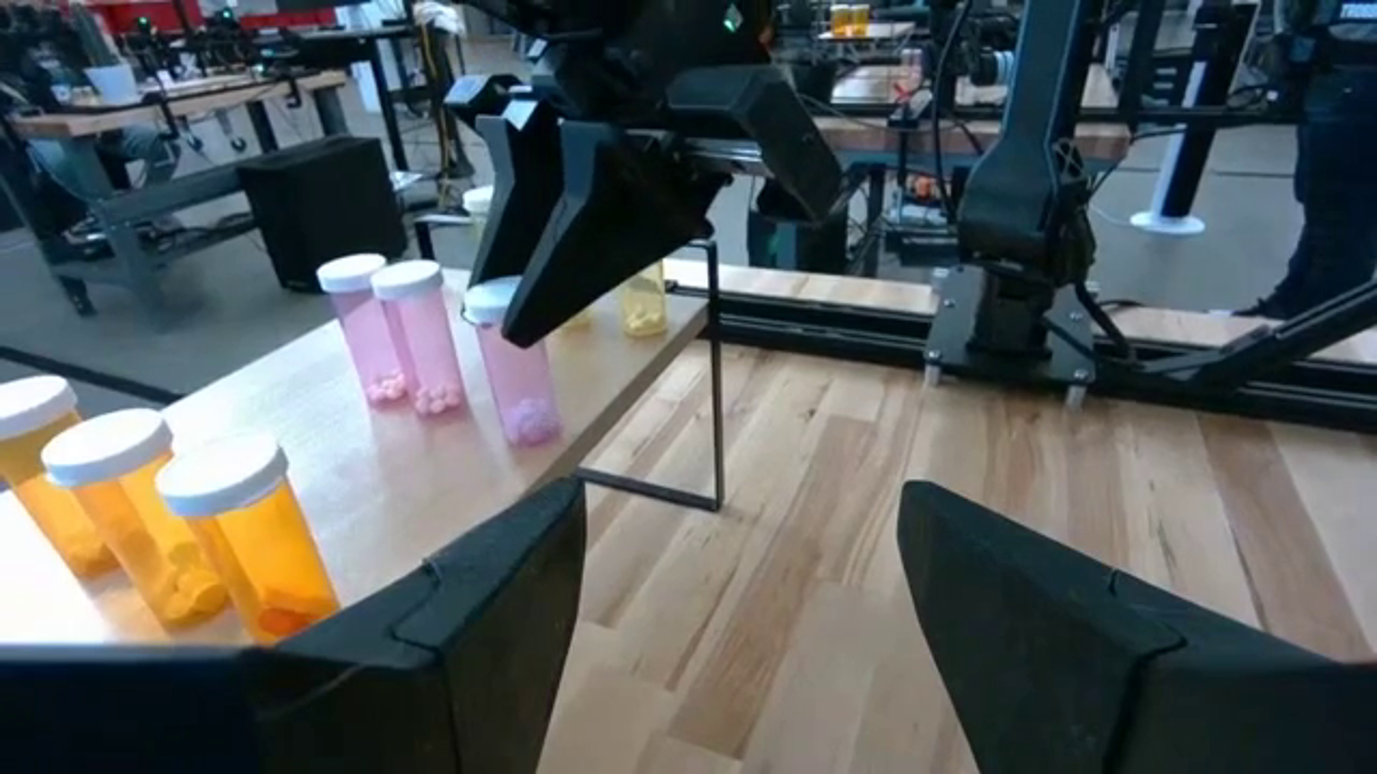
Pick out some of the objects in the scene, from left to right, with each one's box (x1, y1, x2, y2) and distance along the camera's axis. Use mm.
wooden workbench: [0, 271, 706, 643], 251 mm
wooden workbench: [13, 71, 349, 140], 2696 mm
yellow pill bottle: [43, 408, 228, 628], 174 mm
yellow pill bottle: [155, 434, 338, 645], 160 mm
black box: [239, 135, 407, 292], 2767 mm
yellow pill bottle: [460, 185, 495, 245], 361 mm
wooden workbench: [542, 269, 1377, 774], 368 mm

